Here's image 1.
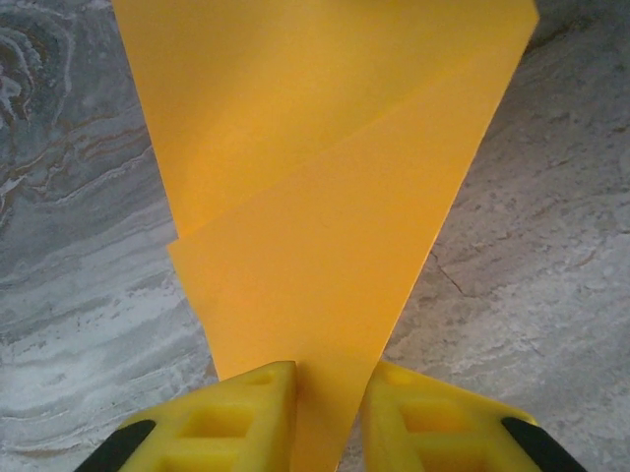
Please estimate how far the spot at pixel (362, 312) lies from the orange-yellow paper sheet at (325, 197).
33mm

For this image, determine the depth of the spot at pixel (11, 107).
128mm

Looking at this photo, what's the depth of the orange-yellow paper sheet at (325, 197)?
108mm

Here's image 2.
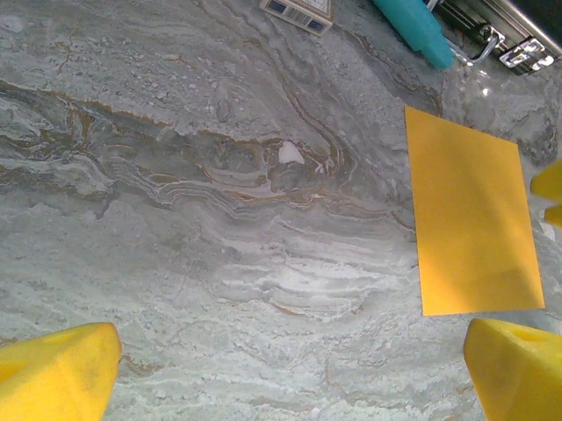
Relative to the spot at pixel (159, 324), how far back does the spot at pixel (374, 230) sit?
91mm

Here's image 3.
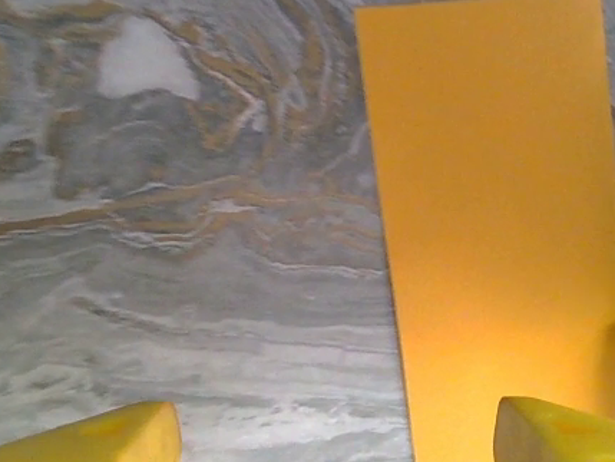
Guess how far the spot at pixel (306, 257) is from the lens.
147mm

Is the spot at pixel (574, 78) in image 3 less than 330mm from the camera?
Yes

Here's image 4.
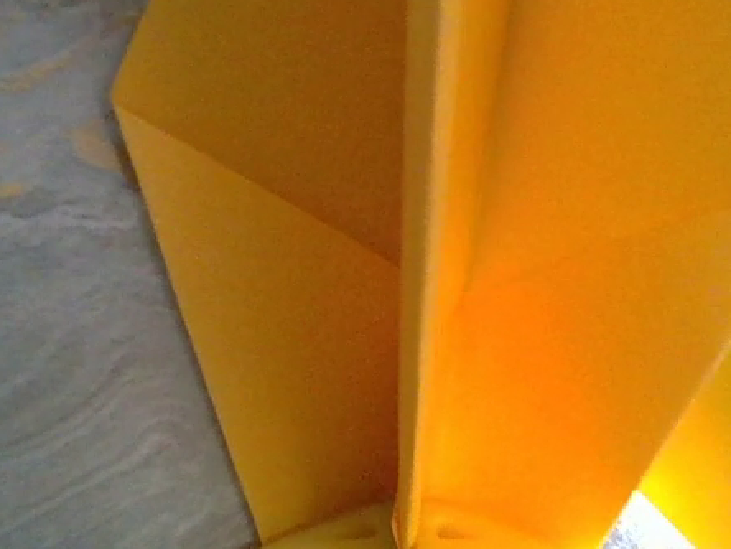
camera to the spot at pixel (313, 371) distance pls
73mm

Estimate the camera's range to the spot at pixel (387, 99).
62mm

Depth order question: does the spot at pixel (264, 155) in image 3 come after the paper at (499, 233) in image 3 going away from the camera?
No

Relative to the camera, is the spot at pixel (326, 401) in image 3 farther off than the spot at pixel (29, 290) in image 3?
Yes

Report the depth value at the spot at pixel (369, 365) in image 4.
73mm

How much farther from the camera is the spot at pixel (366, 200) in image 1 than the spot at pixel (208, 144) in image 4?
44mm

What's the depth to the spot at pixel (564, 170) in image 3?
184mm

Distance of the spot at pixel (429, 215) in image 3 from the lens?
164mm

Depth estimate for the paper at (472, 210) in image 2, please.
354mm

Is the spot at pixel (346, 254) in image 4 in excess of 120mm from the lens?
No

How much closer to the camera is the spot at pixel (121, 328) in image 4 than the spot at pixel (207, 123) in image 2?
166mm

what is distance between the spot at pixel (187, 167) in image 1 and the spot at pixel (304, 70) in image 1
45mm

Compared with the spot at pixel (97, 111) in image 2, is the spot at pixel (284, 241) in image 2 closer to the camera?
No

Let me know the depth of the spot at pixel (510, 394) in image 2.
76mm

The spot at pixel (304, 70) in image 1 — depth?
110mm

